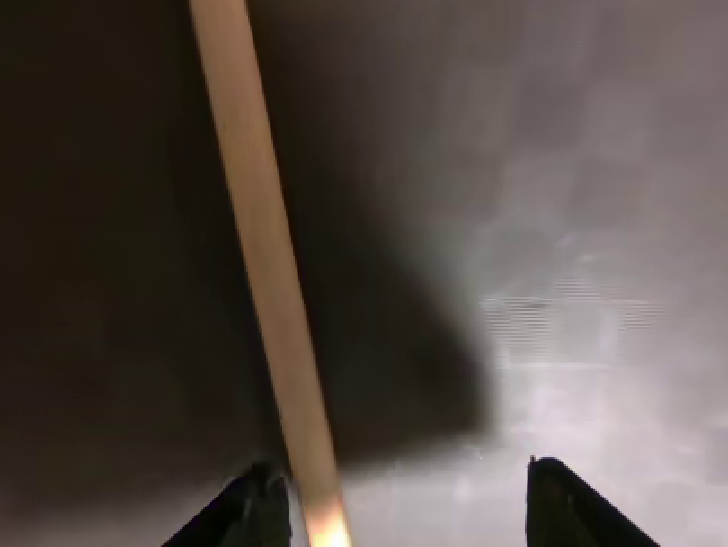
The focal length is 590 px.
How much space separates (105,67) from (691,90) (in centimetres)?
9.4

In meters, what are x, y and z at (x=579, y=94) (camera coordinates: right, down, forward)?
(0.036, -0.030, 0.095)

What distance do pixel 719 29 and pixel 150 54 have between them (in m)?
0.09

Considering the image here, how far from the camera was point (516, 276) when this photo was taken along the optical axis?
102 millimetres

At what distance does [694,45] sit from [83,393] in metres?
0.12

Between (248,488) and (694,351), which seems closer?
(248,488)

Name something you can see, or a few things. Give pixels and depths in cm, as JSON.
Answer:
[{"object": "chopstick", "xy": [261, 267], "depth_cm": 9.7}]

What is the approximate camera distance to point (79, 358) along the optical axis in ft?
0.32

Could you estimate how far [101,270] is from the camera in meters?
0.10

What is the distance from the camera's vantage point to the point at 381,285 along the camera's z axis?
3.95 inches

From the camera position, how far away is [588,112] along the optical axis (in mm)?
96

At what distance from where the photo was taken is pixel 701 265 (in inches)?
4.12

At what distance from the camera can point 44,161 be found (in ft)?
0.30

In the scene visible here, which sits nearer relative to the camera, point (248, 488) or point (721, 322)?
point (248, 488)

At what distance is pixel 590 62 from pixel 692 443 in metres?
0.08

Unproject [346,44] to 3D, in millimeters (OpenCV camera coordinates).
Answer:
(-3, -35, 90)

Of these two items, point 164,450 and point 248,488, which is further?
point 164,450

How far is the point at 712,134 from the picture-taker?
3.88 inches
